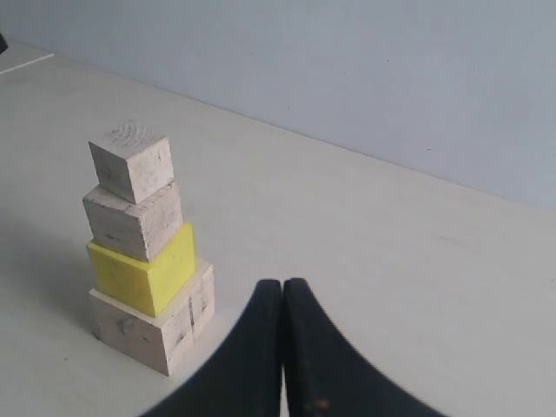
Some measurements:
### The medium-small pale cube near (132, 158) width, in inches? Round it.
about 2 inches

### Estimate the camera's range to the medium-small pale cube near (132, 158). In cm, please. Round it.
about 29 centimeters

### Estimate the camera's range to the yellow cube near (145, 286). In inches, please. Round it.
about 13 inches

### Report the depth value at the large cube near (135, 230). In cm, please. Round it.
about 31 centimeters

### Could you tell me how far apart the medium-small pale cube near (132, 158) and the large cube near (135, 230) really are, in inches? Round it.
about 2 inches

